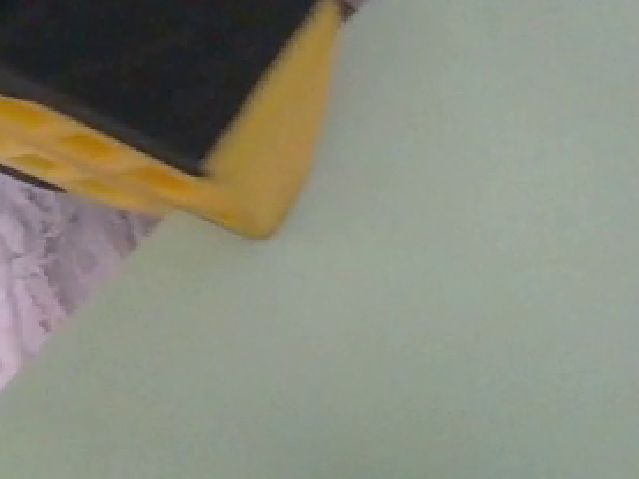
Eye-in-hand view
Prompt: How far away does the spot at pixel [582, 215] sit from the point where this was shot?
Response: 0.185 metres

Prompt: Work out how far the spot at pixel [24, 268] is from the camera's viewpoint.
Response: 0.180 metres

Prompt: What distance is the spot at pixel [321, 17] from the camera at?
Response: 0.133 metres

